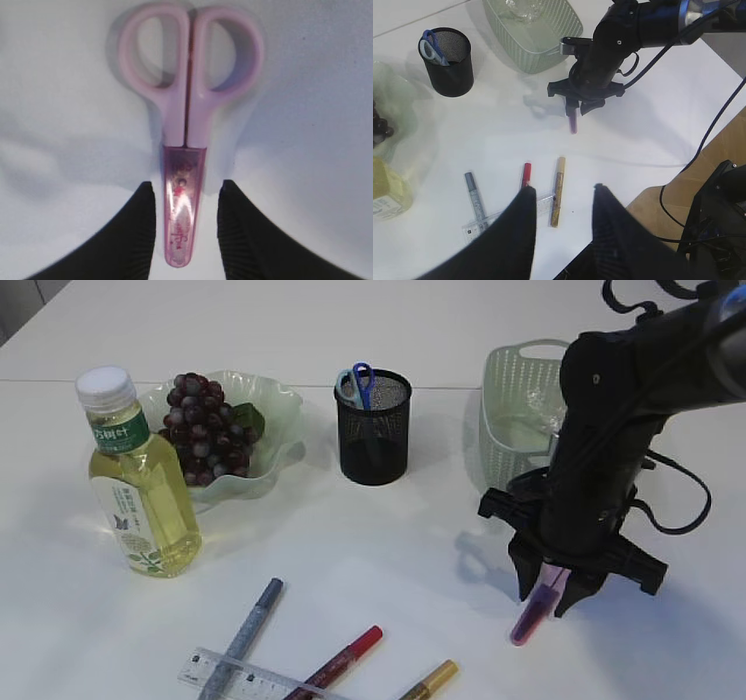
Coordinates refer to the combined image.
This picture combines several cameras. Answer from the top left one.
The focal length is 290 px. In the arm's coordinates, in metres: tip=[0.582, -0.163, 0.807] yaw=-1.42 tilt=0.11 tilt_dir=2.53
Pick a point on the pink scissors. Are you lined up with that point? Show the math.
Pink scissors: pixel (186, 111)
Spot straight below the gripper: (185, 183)
Offset right in the picture ≈ 0.000 m
Offset up in the picture ≈ 0.031 m
Picture right, in the arm's axes = (cos(yaw), sin(yaw)) = (cos(-1.42), sin(-1.42)) = (0.150, -0.989)
Picture up, in the arm's axes = (-sin(yaw), cos(yaw)) = (0.989, 0.150)
Move = offset right · picture right + offset up · picture up = 0.000 · (0.150, -0.989) + 0.031 · (0.989, 0.150) = (0.031, 0.005) m
Goal = tip + move = (0.582, -0.163) + (0.031, 0.005) = (0.613, -0.158) m
Distance to move = √(0.031² + 0.005²) = 0.031 m
Lined up (within 0.02 m)? 0.031 ≥ 0.02, so no
